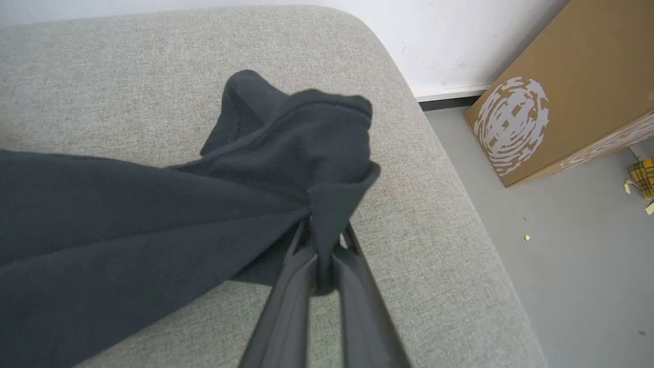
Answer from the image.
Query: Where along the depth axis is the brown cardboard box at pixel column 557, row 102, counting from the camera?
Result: 480 millimeters
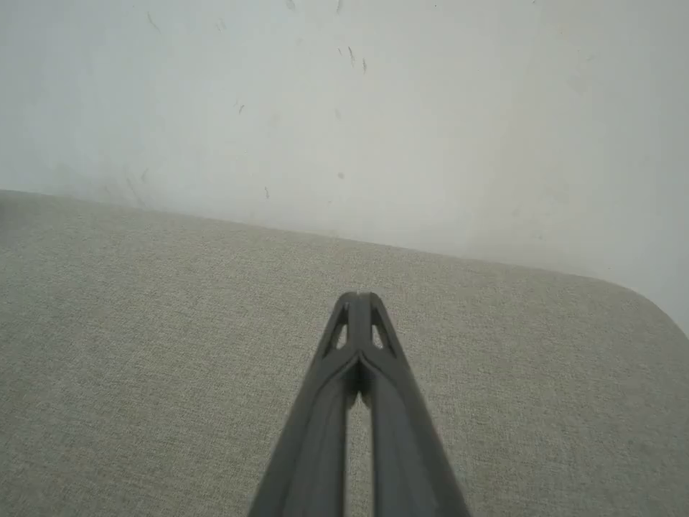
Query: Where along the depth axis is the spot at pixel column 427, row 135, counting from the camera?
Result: 480 millimeters
